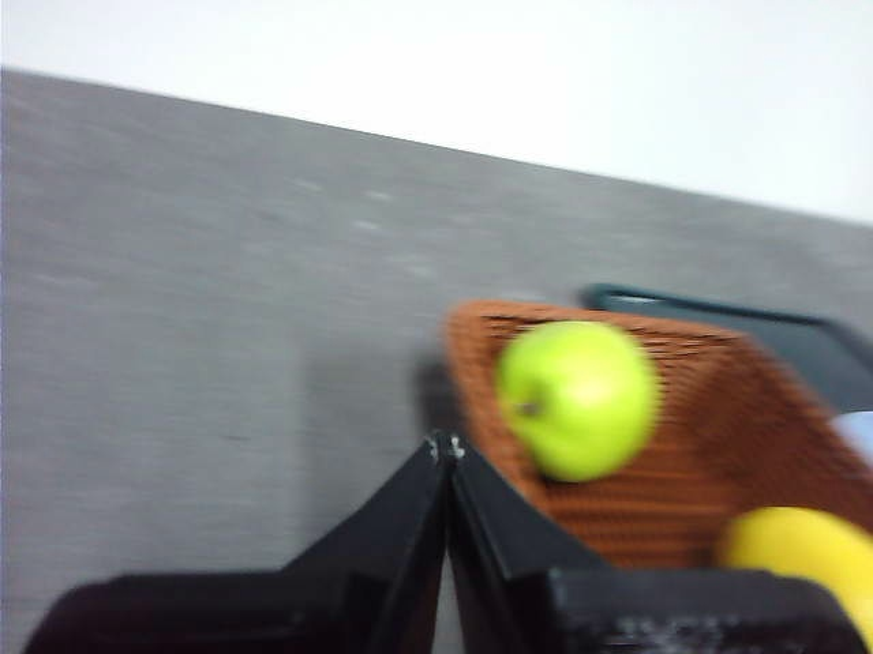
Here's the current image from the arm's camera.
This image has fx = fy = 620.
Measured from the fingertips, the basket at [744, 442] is 26 centimeters away.
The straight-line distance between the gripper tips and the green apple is 13 centimeters.
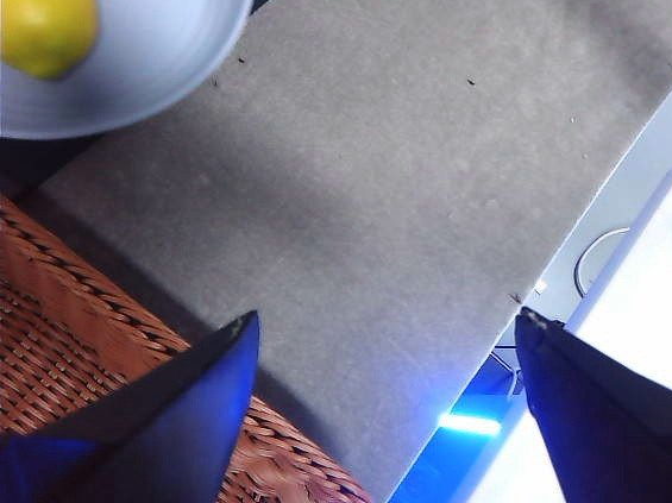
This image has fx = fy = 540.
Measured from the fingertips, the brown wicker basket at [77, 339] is 24 centimeters away.
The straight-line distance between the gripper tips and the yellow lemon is 28 centimeters.
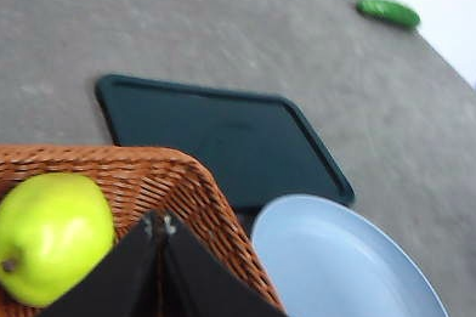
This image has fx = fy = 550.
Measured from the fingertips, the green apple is 18 centimeters away.
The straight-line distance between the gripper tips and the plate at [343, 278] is 42 centimeters.
